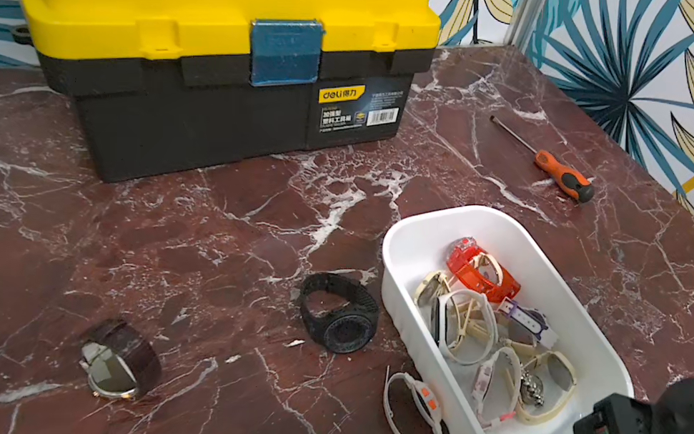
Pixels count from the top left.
Input: Guess how far the point at 675,94 is from the lens. (Unit: cm) Leave out the unit.
Output: 70.0
Input: Tell me the distance from the viewpoint to the point at 103,402. (Unit: cm) Leave out the unit.
Output: 37.8
Input: Please report the distance between the lens and the point at 348,127. (Unit: cm) Leave out the unit.
Output: 59.6
